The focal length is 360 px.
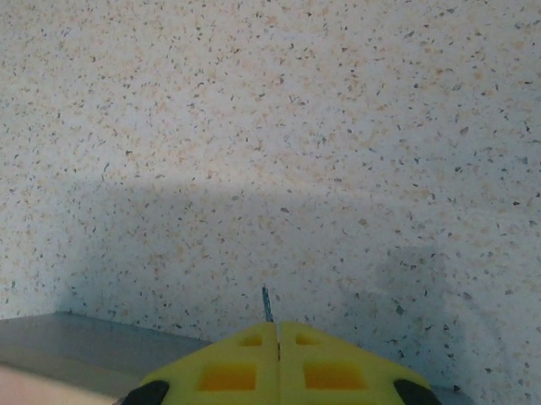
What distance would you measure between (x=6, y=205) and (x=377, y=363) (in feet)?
0.930

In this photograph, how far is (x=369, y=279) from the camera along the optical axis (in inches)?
6.54

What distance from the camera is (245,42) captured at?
21.2cm

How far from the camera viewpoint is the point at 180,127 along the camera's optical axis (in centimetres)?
21.8

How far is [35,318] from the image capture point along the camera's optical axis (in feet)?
0.676

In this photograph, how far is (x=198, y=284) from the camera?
0.195 m

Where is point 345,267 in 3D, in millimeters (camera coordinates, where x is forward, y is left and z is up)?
(171, -35, -31)

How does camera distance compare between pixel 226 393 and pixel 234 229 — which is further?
pixel 234 229

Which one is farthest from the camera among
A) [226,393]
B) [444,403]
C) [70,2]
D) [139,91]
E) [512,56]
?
[70,2]

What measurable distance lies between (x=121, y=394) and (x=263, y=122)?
0.142m

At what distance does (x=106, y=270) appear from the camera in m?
0.218

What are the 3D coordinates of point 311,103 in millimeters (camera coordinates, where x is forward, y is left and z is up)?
(191, -21, 52)

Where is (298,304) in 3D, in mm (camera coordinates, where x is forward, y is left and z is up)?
(175, -13, -49)

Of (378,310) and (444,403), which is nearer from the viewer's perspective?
(444,403)

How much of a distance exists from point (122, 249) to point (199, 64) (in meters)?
0.121

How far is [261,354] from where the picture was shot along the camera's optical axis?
7.3cm

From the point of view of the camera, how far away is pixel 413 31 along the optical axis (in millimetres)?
179

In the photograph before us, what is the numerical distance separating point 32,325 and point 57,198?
8.7 centimetres

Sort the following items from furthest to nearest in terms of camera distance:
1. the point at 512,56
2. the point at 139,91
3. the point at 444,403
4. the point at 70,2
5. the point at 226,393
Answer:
the point at 70,2 > the point at 139,91 > the point at 512,56 > the point at 444,403 > the point at 226,393

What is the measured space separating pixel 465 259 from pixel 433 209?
0.082 ft

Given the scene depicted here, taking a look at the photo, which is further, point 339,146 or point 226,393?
point 339,146

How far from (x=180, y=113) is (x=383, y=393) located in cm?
19.6

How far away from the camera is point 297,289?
0.579 ft
